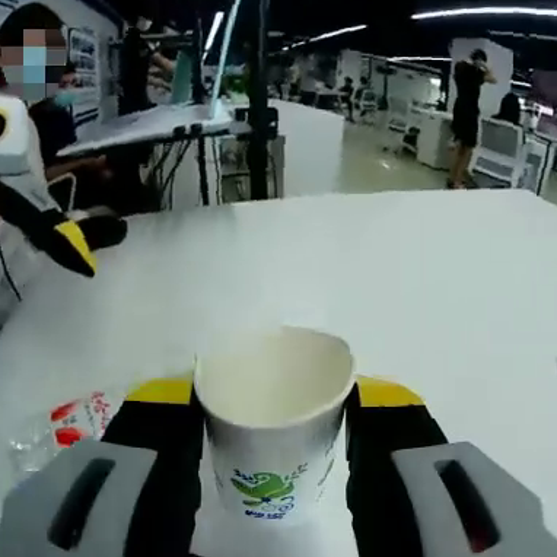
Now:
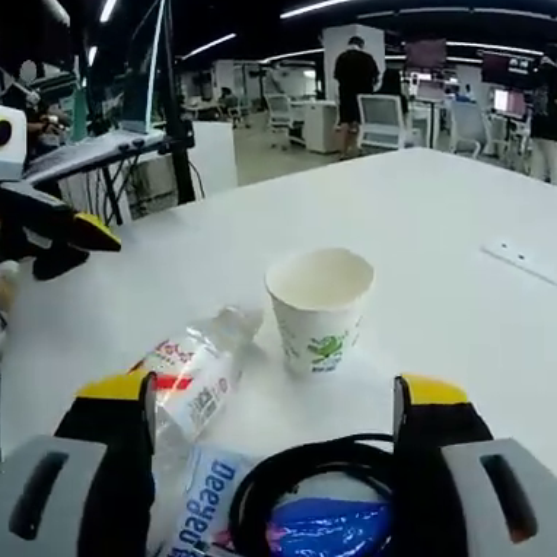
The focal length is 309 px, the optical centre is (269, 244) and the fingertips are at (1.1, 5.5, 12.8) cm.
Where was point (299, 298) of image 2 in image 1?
[228, 401]
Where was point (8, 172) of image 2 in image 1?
[6, 165]
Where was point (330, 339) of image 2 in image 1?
[267, 476]
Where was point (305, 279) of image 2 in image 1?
[253, 372]
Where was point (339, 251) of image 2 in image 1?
[320, 337]
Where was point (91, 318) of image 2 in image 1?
[89, 318]
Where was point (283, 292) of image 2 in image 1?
[207, 388]
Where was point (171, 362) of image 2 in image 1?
[92, 422]
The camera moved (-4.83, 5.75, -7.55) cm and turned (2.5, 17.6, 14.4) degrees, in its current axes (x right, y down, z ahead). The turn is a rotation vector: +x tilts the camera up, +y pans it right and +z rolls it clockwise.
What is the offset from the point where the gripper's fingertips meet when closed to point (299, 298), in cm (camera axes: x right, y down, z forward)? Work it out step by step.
Same point in image 1: (228, 401)
Lens distortion: too large to triangulate
Estimated depth ≈ 17.9 cm
Right of the camera = (x − centre x) × depth / focal length = (299 − 269) × 17.9 / 309 = 1.7 cm
Down from the camera = (y − centre y) × depth / focal length = (298 − 244) × 17.9 / 309 = 3.1 cm
From the fingertips = (right, down, depth) − fingertips = (1.7, 3.1, 17.9) − (1.1, 5.5, 12.8) = (0.6, -2.4, 5.1) cm
Would closing now pinch that exact spot? no
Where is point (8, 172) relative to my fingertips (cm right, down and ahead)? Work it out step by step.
Same point in image 1: (6, 165)
Lens distortion: too large to triangulate
Estimated depth ≈ 18.6 cm
Right of the camera ≈ -22.1 cm
Down from the camera ≈ -6.0 cm
From the fingertips = (right, down, depth) − fingertips = (-22.1, -6.0, 18.6) − (1.1, 5.5, 12.8) = (-23.2, -11.5, 5.8) cm
Would closing now pinch that exact spot? no
